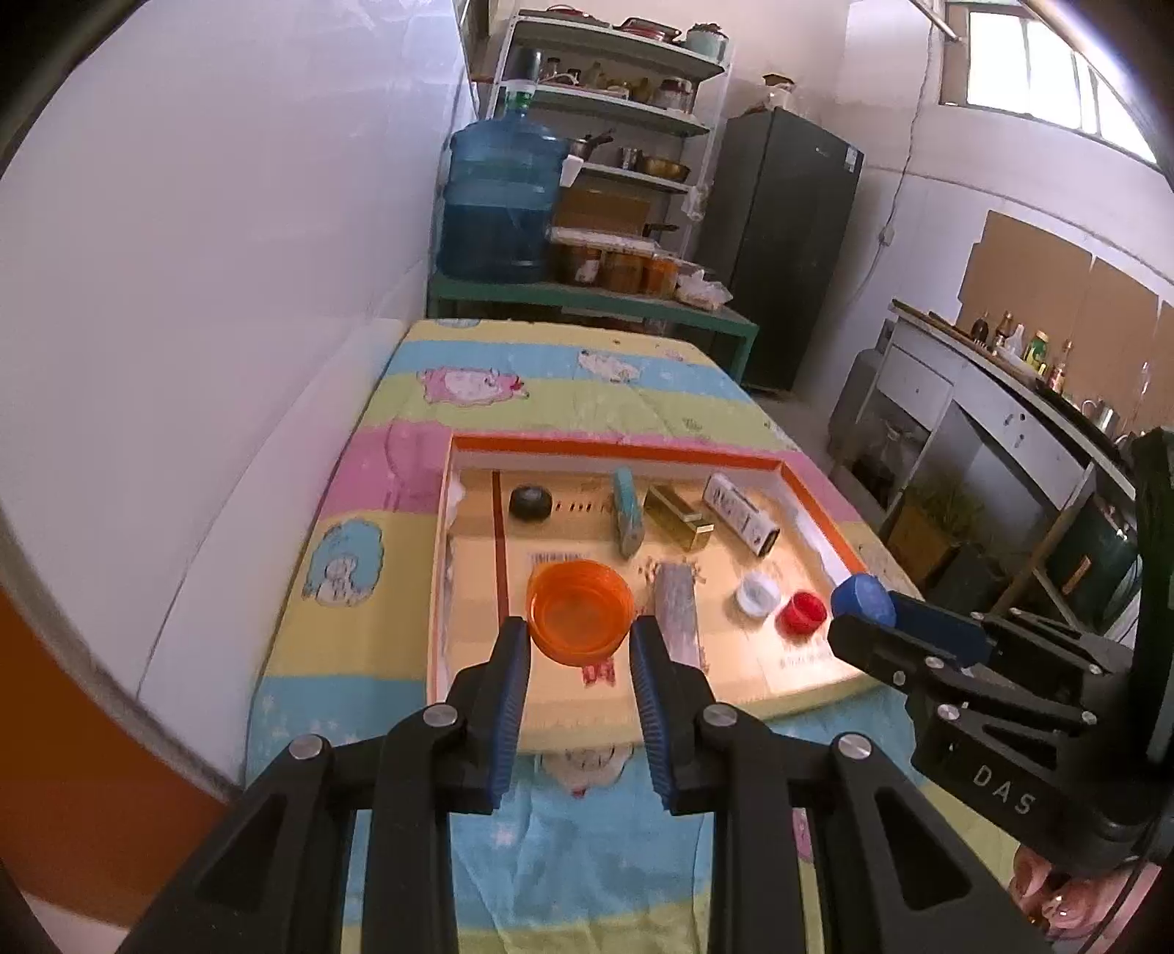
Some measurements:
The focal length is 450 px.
To shift a digital zoom from framing the orange cap at (580, 607) to framing the blue cap at (862, 594), which horizontal direction must the view pan in the image, left or right?
Right
On the horizontal interval spanning the centers of the orange cap at (580, 607) and the blue cap at (862, 594), which end, right or left, is the orange cap at (580, 607) at?
Left
